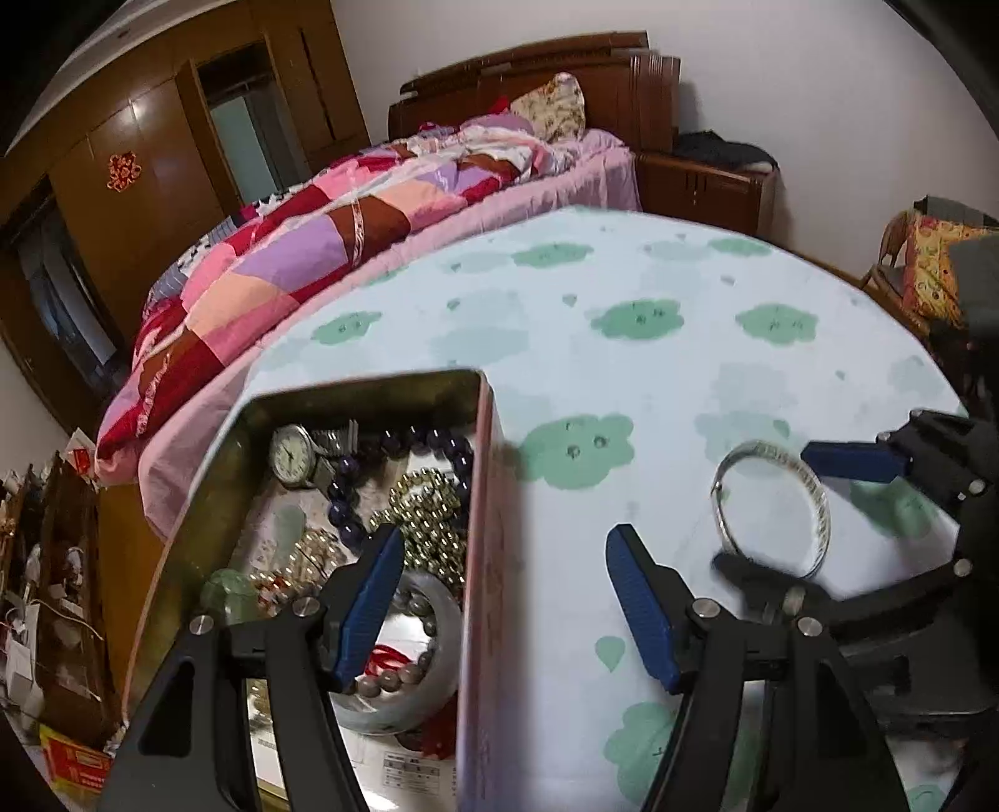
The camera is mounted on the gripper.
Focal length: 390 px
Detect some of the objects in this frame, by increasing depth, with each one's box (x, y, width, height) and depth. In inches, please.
- dark bead bracelet: [326, 426, 148, 128], 7.1 in
- silver wristwatch: [268, 420, 90, 73], 7.7 in
- patchwork quilt: [97, 126, 481, 334], 25.0 in
- wooden nightstand: [636, 152, 141, 87], 40.2 in

